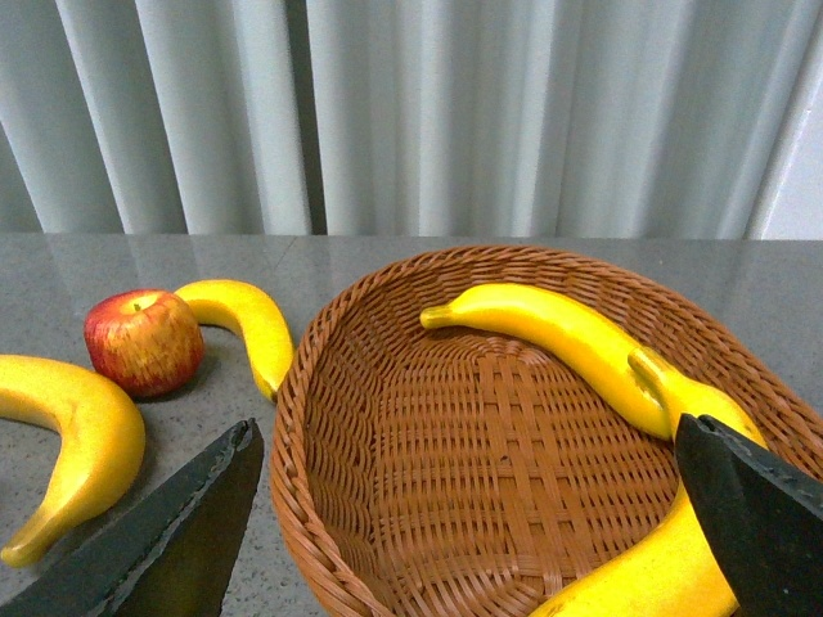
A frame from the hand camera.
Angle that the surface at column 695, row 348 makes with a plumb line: 27 degrees
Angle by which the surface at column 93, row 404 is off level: 8 degrees
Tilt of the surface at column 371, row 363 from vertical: 34 degrees
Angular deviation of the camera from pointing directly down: 61 degrees
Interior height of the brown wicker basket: 5.7cm
